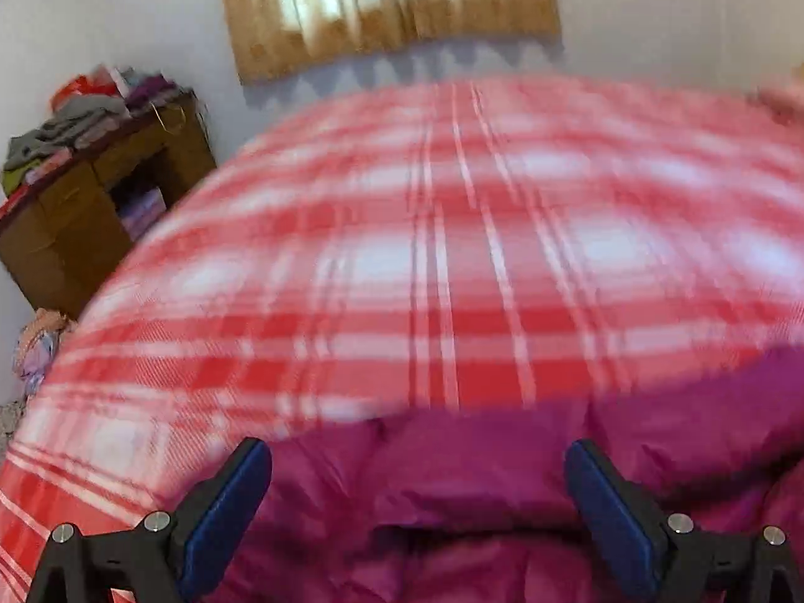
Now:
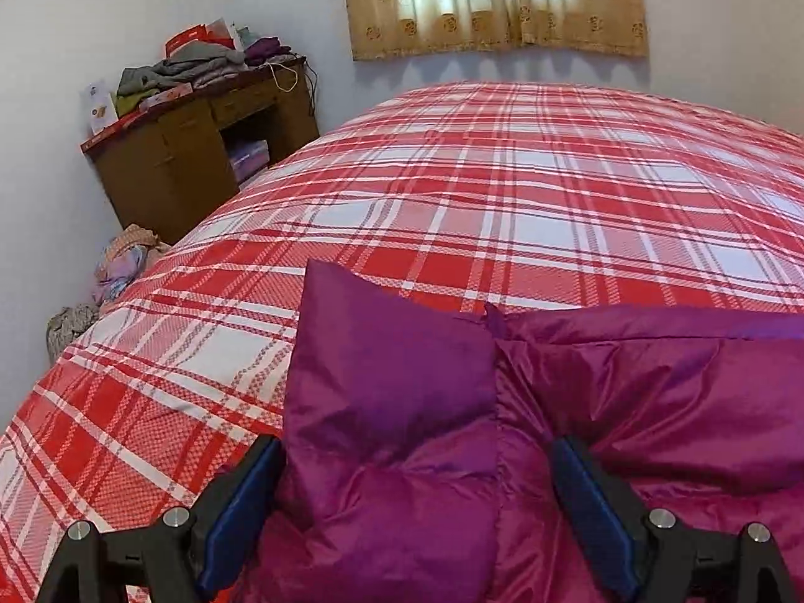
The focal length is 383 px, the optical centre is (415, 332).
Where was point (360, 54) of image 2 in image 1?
[247, 77]
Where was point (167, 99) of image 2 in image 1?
[45, 171]
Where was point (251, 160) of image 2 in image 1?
[147, 214]
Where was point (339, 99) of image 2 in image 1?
[233, 127]
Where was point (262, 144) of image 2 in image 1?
[157, 193]
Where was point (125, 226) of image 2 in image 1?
[35, 310]
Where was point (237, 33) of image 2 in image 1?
[120, 76]
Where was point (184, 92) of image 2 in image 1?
[62, 160]
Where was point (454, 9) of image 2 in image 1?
[341, 12]
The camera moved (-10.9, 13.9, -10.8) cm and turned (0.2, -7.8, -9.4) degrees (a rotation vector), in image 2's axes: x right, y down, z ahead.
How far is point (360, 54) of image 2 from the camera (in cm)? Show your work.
In image 1: (247, 77)
Lens distortion: too large to triangulate
Estimated depth ~ 158.6 cm
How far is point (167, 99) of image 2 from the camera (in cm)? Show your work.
In image 1: (45, 171)
Lens distortion: too large to triangulate
Estimated depth ~ 98.6 cm
